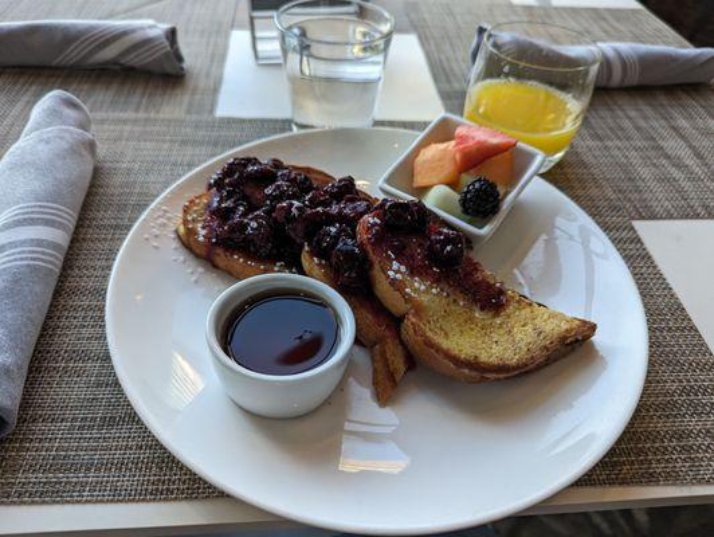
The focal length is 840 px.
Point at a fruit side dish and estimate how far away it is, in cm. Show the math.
Location: (466, 173)
Edge pixels: (420, 198), (516, 142)
Size in pixels = sqrt((516 - 420)**2 + (198 - 142)**2) = 111 px
Physical size ~ 6.6 cm
Distance = focal length * physical size / size in pixels = 840 * 6.6 / 111 = 49.9 cm
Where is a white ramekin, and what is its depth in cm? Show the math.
Location: (275, 384)
Edge pixels: (255, 277), (298, 415)
Size in pixels = sqrt((298 - 255)**2 + (415 - 277)**2) = 145 px
Physical size ~ 6.9 cm
Distance = focal length * physical size / size in pixels = 840 * 6.9 / 145 = 40.0 cm
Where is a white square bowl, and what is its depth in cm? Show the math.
Location: (443, 134)
Edge pixels: (391, 167), (526, 184)
Size in pixels = sqrt((526 - 391)**2 + (184 - 167)**2) = 136 px
Physical size ~ 8.3 cm
Distance = focal length * physical size / size in pixels = 840 * 8.3 / 136 = 51.3 cm
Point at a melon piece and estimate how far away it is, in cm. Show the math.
Location: (478, 145)
Edge pixels: (454, 151), (513, 138)
Size in pixels = sqrt((513 - 454)**2 + (151 - 138)**2) = 60 px
Physical size ~ 3.6 cm
Distance = focal length * physical size / size in pixels = 840 * 3.6 / 60 = 50.4 cm
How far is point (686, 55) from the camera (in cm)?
67.2
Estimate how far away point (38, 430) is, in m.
0.404
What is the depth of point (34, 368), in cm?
42.9
